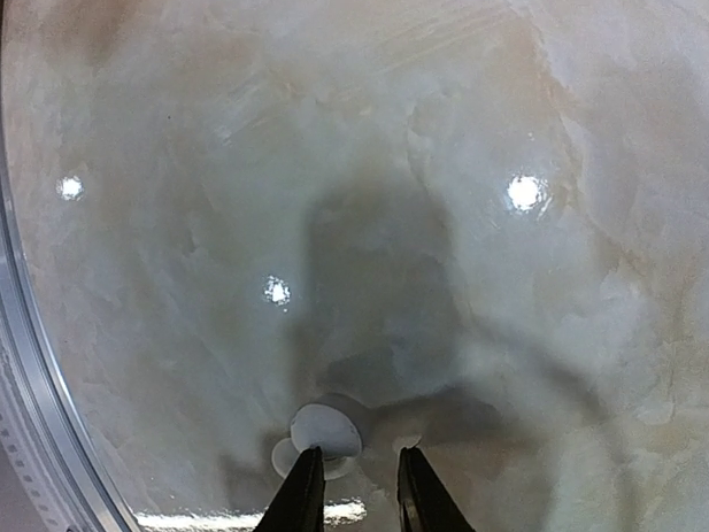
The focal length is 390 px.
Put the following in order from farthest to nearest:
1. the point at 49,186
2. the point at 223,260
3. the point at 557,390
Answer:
the point at 49,186
the point at 223,260
the point at 557,390

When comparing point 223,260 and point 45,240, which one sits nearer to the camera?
point 223,260

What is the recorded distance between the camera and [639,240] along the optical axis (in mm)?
81

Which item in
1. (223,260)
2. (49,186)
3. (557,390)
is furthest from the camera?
(49,186)

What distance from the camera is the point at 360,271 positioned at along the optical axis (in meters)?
0.101

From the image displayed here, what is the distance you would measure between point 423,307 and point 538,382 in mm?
37

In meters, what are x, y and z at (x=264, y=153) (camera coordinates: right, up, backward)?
(-0.025, 0.031, -0.104)

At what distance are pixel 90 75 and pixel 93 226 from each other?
0.208 feet

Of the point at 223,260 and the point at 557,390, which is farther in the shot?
the point at 223,260

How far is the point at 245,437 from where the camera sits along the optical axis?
0.115m

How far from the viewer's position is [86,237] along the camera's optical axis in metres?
0.126

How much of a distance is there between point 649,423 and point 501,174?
83mm

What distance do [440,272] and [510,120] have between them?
0.042 metres

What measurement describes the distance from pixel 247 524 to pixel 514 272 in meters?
0.126

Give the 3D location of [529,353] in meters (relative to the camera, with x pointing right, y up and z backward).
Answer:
(0.044, -0.022, -0.091)

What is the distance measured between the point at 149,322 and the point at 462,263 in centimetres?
10.2

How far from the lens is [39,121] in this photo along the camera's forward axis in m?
0.131

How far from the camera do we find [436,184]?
0.094 m

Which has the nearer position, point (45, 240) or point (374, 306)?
point (374, 306)

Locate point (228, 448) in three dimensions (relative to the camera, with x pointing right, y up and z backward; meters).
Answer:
(-0.042, -0.061, -0.118)

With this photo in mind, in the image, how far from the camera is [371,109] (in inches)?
3.77

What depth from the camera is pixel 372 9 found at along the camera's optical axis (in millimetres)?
93

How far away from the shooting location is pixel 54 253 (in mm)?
133
